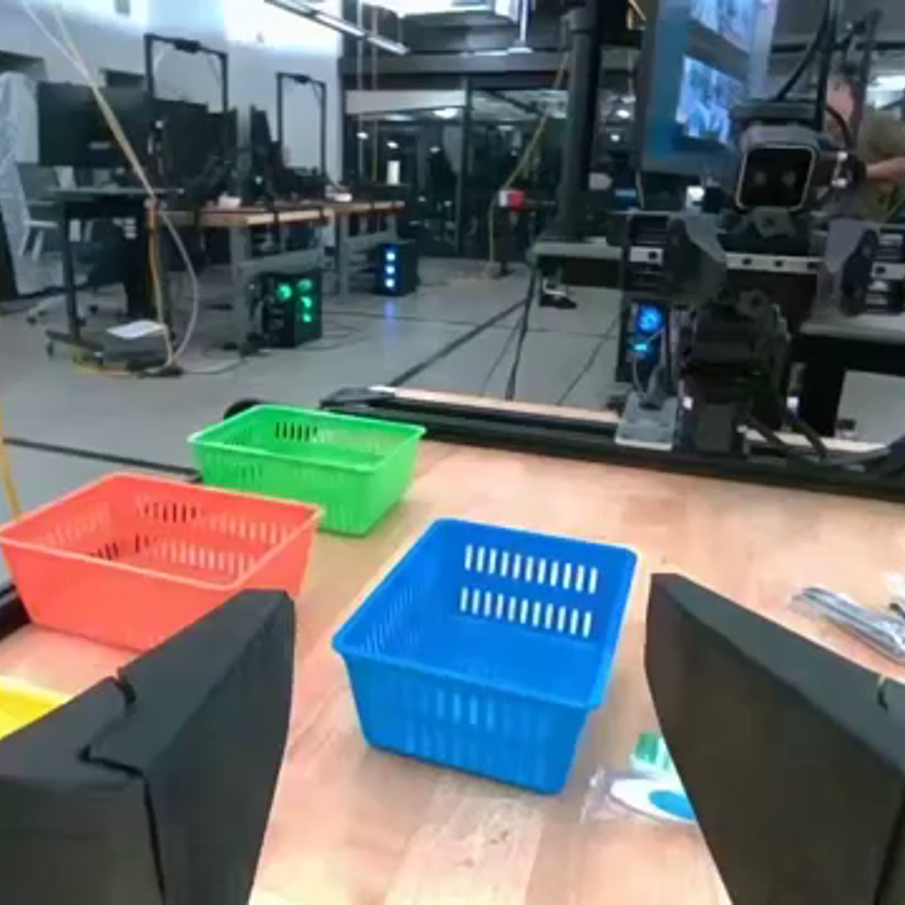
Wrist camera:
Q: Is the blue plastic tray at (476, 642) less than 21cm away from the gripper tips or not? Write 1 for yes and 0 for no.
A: 0
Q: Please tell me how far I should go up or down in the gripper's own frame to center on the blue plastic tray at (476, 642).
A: down by 19.0cm
